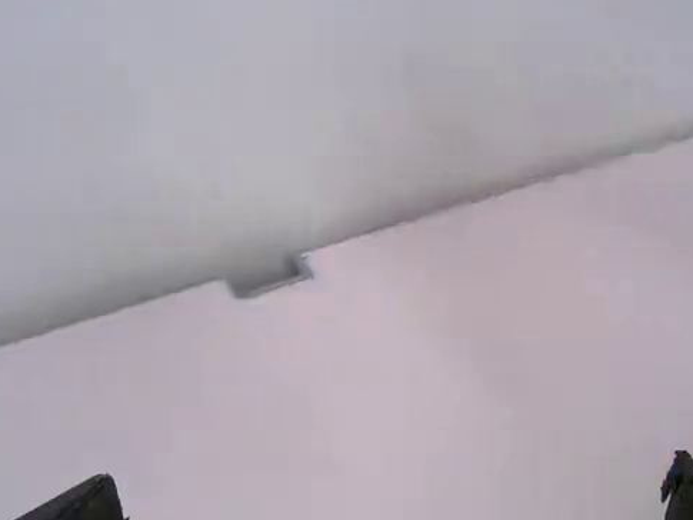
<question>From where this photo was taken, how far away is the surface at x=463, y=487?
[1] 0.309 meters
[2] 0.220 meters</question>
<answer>[1]</answer>
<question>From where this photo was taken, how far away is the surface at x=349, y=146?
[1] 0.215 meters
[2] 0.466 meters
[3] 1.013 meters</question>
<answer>[2]</answer>
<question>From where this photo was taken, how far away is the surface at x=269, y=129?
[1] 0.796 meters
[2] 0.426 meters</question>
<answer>[2]</answer>
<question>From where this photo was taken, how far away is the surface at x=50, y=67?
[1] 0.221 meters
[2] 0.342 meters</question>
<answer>[2]</answer>
